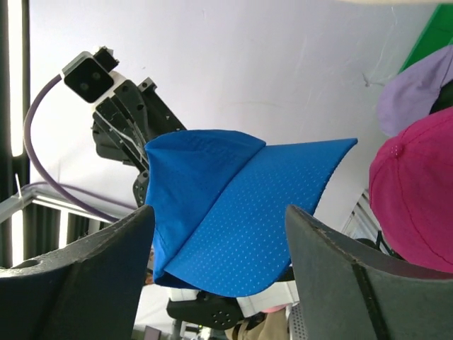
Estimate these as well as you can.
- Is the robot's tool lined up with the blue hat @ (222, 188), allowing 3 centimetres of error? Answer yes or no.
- No.
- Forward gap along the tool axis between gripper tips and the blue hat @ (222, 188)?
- 5.0 centimetres.
